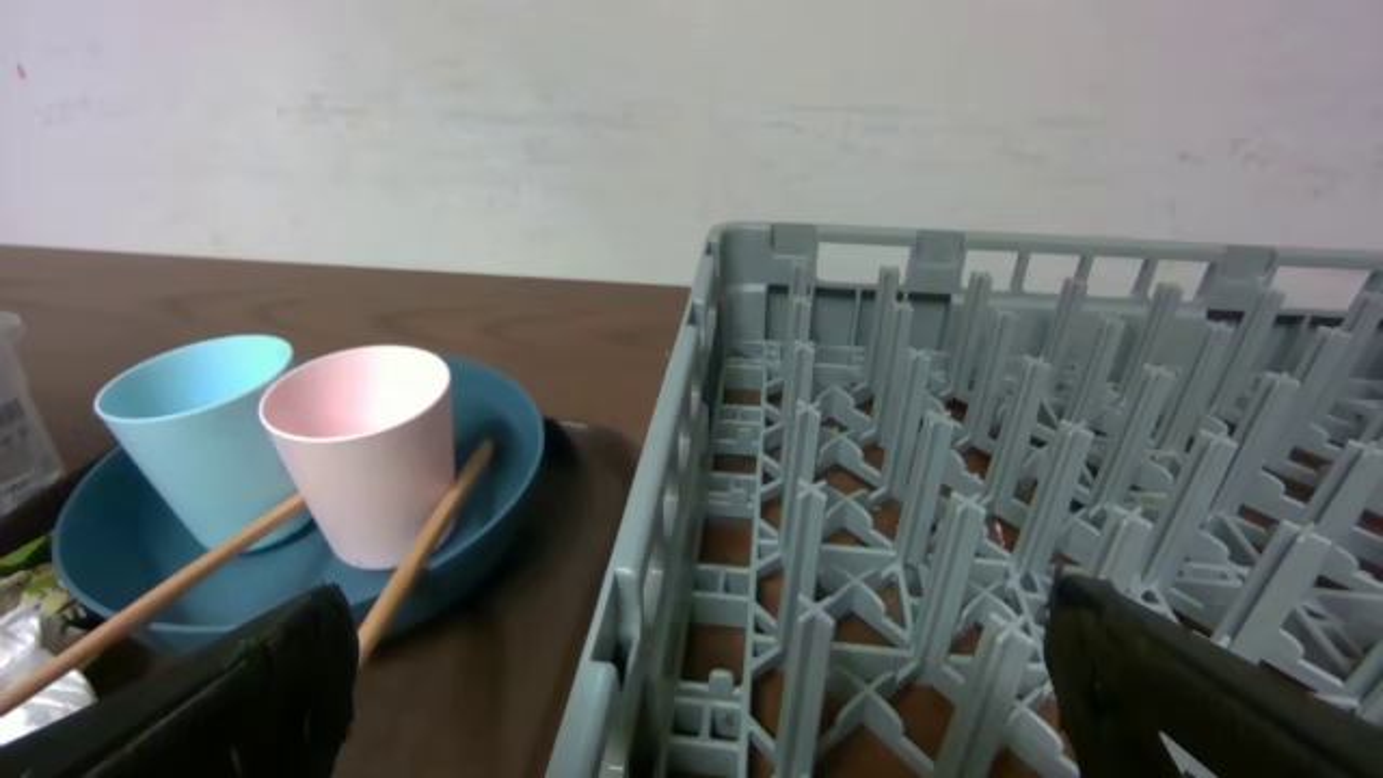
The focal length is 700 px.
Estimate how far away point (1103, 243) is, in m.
0.441
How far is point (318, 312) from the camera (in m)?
0.577
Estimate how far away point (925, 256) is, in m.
0.448
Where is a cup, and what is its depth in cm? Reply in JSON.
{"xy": [357, 409], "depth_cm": 32.3}
